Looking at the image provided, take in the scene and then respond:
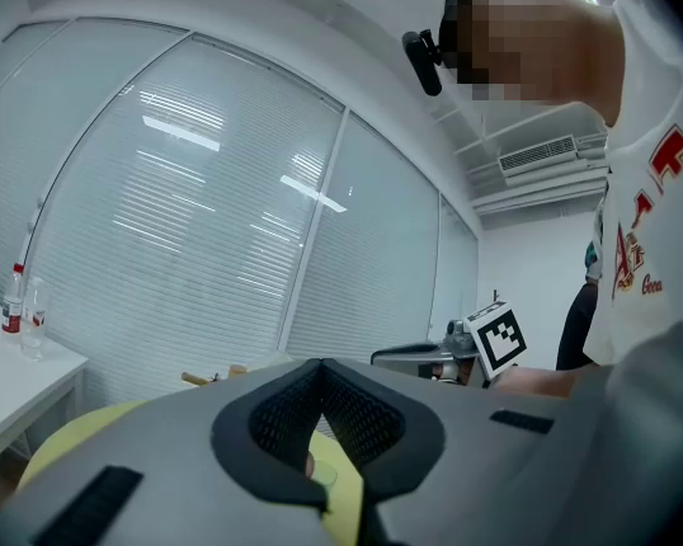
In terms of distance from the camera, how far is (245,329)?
2.114 feet

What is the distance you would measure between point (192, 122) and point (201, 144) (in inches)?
4.76

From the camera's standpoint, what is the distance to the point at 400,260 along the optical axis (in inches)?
46.03

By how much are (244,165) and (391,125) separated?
122.9 cm

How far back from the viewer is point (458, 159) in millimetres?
2045

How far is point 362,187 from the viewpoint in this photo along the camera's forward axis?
1.02 meters

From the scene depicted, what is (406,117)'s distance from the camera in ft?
4.63

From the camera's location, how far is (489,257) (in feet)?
6.93

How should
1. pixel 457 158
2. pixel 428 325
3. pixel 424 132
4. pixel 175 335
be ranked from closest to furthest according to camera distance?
pixel 175 335
pixel 428 325
pixel 424 132
pixel 457 158

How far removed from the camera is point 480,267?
213.2 centimetres

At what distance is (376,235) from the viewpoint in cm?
105.8

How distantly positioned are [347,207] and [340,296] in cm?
44.9

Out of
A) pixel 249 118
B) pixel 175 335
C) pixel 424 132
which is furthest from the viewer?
pixel 424 132

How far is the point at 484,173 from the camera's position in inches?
82.20

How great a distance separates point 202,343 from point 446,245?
5.872 ft

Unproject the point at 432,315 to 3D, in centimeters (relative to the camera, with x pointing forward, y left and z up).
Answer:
(136.9, -67.9, -31.7)

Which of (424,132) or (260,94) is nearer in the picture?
(260,94)

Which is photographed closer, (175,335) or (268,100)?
(175,335)

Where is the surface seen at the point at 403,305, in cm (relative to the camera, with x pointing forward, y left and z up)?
(116.8, -38.3, -20.1)

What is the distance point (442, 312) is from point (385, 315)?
0.70m

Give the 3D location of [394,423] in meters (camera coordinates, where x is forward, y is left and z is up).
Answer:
(0.067, -0.023, -0.062)

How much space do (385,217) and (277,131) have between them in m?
0.75

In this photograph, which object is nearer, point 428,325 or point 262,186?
point 262,186
